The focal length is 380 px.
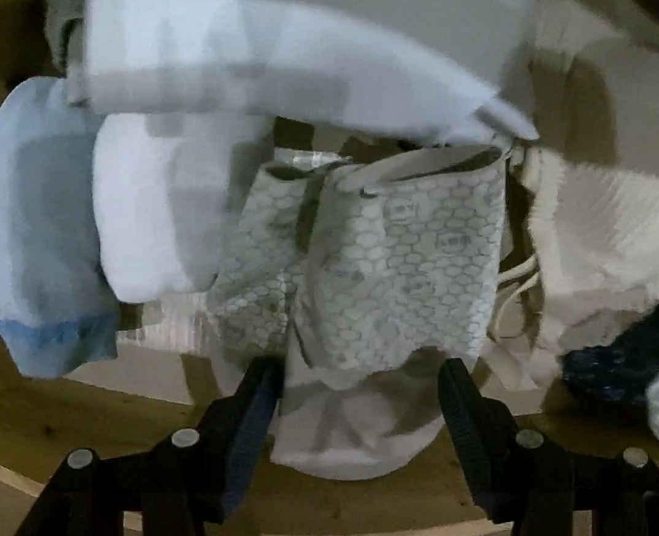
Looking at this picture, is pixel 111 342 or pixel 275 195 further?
pixel 111 342

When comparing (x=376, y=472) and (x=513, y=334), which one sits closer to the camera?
(x=376, y=472)

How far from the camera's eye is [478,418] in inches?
3.27

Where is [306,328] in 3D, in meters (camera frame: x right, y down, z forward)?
(-0.007, 0.018, 0.113)

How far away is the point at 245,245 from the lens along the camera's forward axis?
10.6 cm

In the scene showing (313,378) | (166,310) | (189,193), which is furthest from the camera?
(166,310)

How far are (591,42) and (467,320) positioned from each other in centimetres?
12.0

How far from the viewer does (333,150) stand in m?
0.14

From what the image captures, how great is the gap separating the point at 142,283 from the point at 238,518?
0.09 m

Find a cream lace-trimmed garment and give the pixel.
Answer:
(639, 196)

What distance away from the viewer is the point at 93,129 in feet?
0.33

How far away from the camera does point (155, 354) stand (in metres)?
0.15

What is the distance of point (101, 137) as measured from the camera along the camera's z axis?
3.67 inches

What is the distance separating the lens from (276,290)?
0.11m

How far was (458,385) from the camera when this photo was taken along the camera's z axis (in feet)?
0.32

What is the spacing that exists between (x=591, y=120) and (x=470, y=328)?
0.295 feet

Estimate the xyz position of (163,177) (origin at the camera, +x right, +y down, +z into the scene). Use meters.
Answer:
(-0.046, -0.024, 0.094)

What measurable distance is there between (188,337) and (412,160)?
0.371ft
